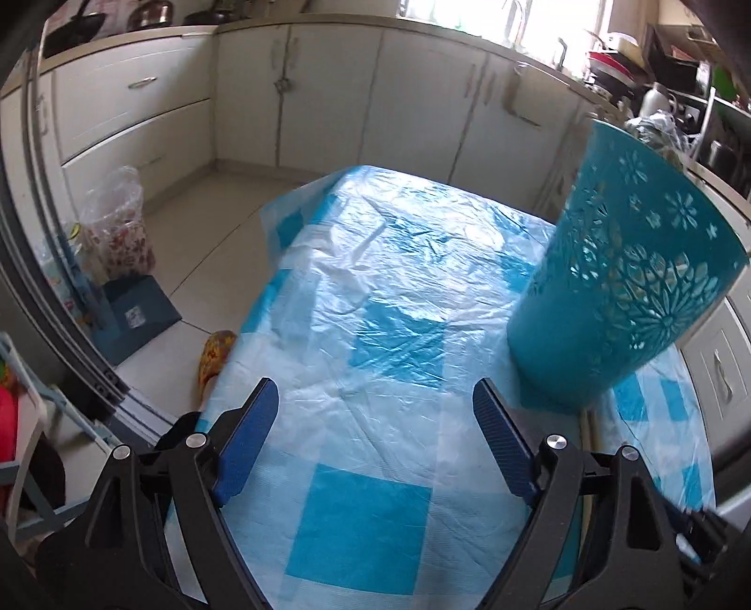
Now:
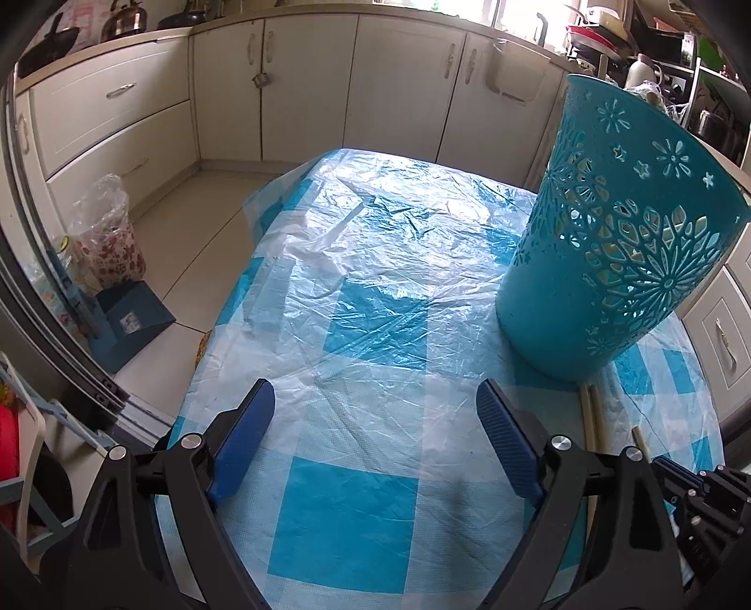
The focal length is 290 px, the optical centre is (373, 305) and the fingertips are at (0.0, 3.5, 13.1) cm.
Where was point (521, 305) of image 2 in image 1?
[531, 332]
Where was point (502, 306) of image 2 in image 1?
[513, 332]
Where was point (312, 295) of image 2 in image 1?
[337, 311]
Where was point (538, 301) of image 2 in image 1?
[548, 330]
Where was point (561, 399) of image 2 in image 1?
[562, 420]
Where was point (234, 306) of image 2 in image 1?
[260, 315]
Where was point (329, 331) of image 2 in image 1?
[353, 347]
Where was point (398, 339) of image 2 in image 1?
[416, 358]
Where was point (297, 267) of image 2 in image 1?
[323, 282]
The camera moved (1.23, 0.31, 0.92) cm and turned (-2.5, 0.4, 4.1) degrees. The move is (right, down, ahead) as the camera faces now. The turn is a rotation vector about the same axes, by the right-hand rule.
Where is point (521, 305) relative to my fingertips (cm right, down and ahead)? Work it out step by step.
Match in image 1: (531, 332)
Lens distortion: too large to triangulate
Depth by eye ≈ 15.0 cm
Right of the camera ≈ 8.5 cm
Down from the camera ≈ 0.0 cm
Offset = (right, down, depth) - fingertips = (8.5, 0.0, 15.0) - (0.0, 3.5, 13.1) = (8.5, -3.5, 1.9) cm
Between the fingers? no
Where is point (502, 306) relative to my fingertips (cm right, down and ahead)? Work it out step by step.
Match in image 1: (513, 332)
Lens distortion: small
With the camera's turn undone = (513, 332) rotated by (2.5, -0.4, -4.1) degrees = (511, 309)
Disparity in x = 511 - 502 = 9 px, too small to triangulate
Depth by eye ≈ 17.1 cm
Right of the camera ≈ 8.2 cm
Down from the camera ≈ 0.0 cm
Offset = (right, down, depth) - fingertips = (8.2, 0.0, 17.1) - (0.0, 3.5, 13.1) = (8.2, -3.5, 4.0) cm
Between the fingers? no
